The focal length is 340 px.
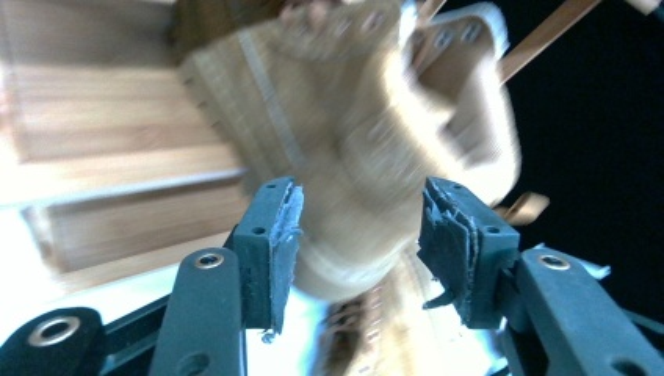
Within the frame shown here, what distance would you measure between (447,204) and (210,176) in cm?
16.0

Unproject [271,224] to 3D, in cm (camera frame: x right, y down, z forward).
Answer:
(-1.4, 0.9, 8.0)

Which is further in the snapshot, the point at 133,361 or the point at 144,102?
the point at 144,102

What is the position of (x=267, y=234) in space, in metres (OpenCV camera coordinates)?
(-0.015, 0.010, 0.076)

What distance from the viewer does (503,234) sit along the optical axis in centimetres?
7.4

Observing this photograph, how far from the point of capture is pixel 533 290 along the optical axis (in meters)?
0.063

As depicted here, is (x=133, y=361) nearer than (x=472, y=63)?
Yes

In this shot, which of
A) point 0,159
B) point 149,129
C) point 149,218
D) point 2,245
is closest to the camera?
point 0,159

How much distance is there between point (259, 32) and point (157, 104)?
3.17 inches

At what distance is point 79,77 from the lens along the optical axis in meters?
0.202

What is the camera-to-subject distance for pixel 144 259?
33.7cm

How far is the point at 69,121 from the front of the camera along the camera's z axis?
186mm

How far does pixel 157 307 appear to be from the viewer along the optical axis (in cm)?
6.8

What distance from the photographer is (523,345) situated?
2.68 inches

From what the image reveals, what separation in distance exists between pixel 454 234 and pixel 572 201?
0.549 metres

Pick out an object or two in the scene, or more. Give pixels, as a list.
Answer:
- blurred standing boot (368, 141)

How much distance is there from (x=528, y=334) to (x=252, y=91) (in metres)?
0.199

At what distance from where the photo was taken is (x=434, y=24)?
0.186 meters
